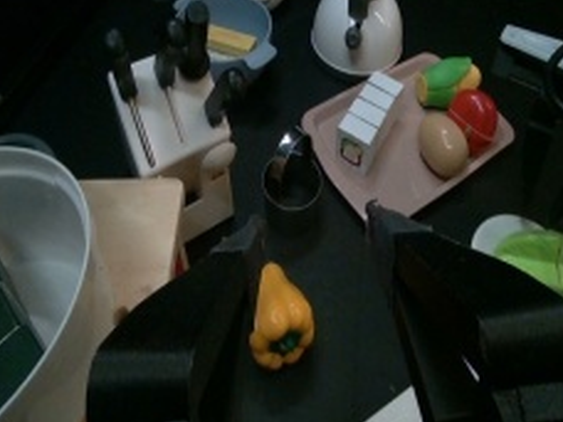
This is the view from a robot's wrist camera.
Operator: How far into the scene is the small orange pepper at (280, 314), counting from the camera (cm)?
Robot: about 27.8 centimetres
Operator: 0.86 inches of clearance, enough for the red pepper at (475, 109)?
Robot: nope
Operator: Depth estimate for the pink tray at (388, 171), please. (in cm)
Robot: about 41.7 centimetres
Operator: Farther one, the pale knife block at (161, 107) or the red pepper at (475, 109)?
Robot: the red pepper
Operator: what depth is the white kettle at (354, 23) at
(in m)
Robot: about 0.465 metres
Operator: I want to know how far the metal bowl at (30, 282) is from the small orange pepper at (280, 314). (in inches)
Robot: about 6.0 inches
